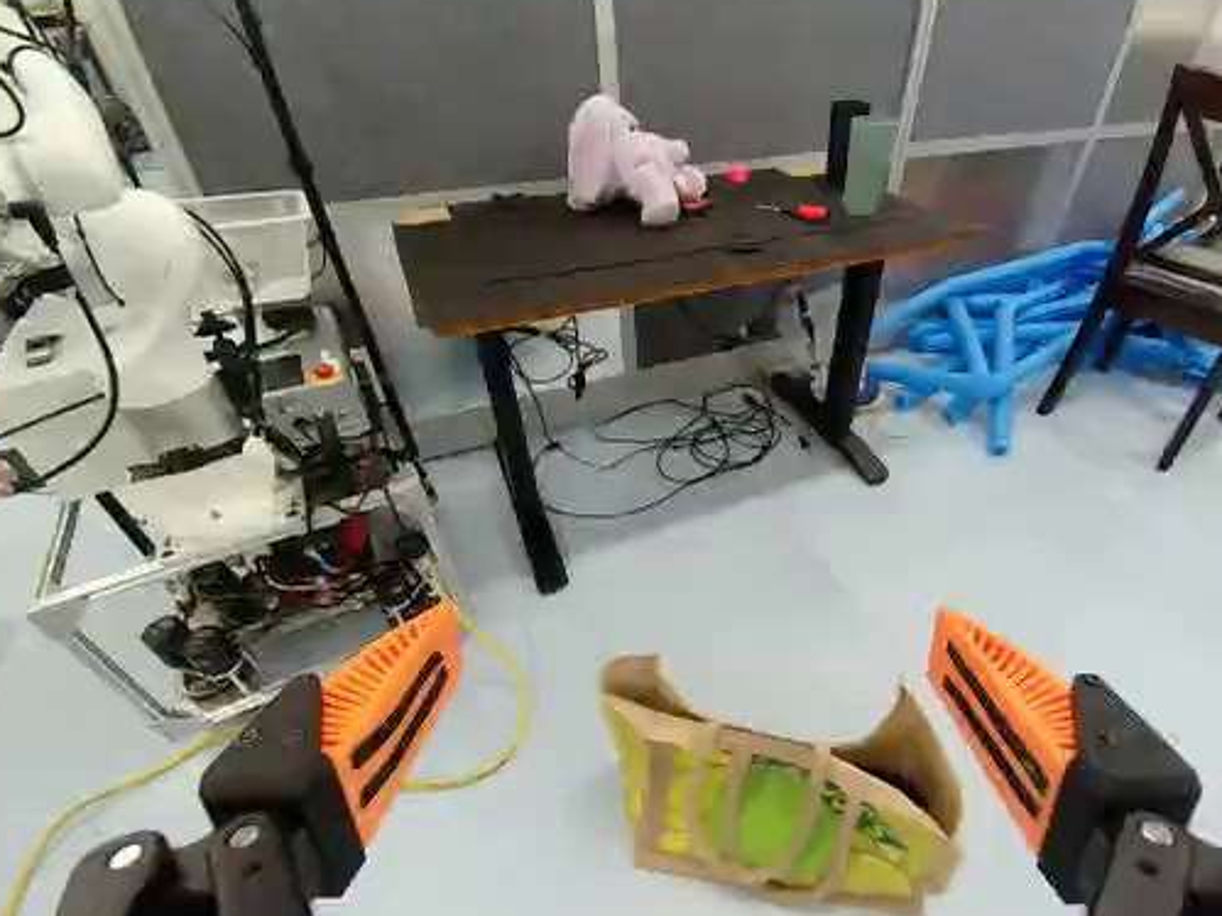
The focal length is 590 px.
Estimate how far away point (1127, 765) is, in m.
0.12
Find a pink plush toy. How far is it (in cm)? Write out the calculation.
Position in the image: (623, 162)
Edge pixels: (569, 145), (702, 176)
Apparent span = sqrt((702 - 569)^2 + (176 - 145)^2) = 137 px
True span: about 24.7 cm
Distance = focal length * true span / apparent span = 590 * 24.7 / 137 = 106.4 cm
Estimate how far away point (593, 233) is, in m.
1.04
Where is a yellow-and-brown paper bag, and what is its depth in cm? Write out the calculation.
Position in the image: (728, 819)
Edge pixels: (619, 767), (957, 807)
Apparent span = sqrt((957 - 619)^2 + (807 - 767)^2) = 340 px
True span: about 43.9 cm
Distance = focal length * true span / apparent span = 590 * 43.9 / 340 = 76.2 cm
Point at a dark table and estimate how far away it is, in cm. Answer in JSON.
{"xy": [491, 270], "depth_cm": 92.2}
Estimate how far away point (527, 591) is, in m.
1.29
